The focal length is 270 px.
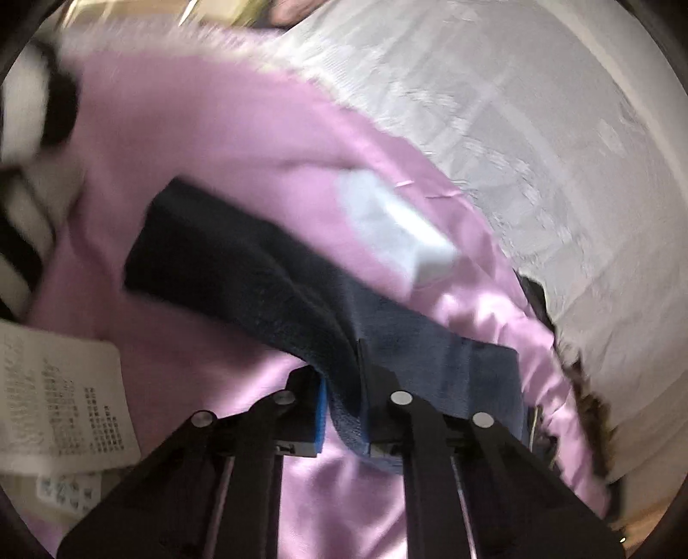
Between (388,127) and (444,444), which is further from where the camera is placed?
(388,127)

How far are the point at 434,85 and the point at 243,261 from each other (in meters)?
0.590

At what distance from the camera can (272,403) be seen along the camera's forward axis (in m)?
0.074

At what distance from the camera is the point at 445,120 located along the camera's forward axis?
0.469m

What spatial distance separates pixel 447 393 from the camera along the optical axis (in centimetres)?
14.6

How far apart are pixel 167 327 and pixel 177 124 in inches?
6.12

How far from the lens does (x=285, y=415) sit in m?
0.072

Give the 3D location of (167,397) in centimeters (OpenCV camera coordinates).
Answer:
(-6.3, 4.2, 7.5)

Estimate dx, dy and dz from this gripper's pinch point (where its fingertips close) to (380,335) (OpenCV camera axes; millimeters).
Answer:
(23, -4, 19)

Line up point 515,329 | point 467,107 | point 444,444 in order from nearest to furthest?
1. point 444,444
2. point 515,329
3. point 467,107

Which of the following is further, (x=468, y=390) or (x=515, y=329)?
(x=515, y=329)

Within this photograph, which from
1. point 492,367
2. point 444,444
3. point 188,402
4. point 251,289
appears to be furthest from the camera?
point 492,367

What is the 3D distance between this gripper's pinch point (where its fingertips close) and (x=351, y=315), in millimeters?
20

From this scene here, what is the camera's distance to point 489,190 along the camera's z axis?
1.613 feet

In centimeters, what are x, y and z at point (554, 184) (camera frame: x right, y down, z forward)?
(46.0, -21.2, 40.3)

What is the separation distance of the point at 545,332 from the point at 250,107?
22.98 inches

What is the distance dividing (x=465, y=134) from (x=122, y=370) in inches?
25.03

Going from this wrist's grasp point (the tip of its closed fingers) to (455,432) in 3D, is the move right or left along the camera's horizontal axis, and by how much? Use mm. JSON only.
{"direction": "right", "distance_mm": 34}

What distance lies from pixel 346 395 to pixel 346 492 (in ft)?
0.164

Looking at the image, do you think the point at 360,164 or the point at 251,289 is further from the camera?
the point at 360,164

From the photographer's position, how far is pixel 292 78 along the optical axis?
33.8 centimetres

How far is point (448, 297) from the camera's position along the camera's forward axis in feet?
0.719

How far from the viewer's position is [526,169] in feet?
1.400

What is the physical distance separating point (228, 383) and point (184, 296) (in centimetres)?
4.0

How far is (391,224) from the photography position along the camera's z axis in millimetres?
234

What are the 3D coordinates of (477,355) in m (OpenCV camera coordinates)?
(0.104, 0.056, 0.179)

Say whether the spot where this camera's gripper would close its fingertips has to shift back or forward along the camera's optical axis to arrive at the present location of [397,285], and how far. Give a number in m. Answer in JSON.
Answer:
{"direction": "forward", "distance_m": 0.065}
